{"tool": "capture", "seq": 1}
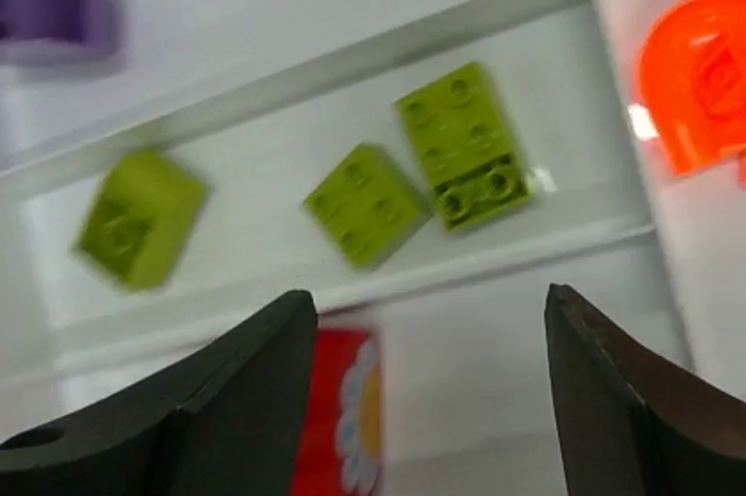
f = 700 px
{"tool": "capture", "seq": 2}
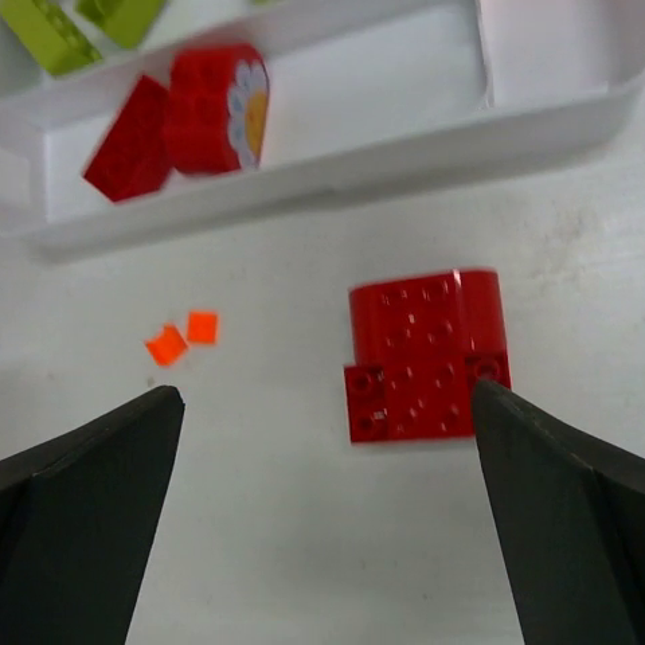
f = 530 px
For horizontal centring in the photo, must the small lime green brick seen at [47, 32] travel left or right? right
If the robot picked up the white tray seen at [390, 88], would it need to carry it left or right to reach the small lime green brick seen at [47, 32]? left
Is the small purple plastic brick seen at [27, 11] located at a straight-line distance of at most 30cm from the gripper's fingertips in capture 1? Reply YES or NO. YES
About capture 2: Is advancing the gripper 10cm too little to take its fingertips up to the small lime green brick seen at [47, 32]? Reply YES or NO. YES
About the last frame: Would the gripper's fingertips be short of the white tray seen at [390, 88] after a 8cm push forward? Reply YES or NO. YES
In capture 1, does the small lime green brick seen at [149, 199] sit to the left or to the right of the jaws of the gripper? left
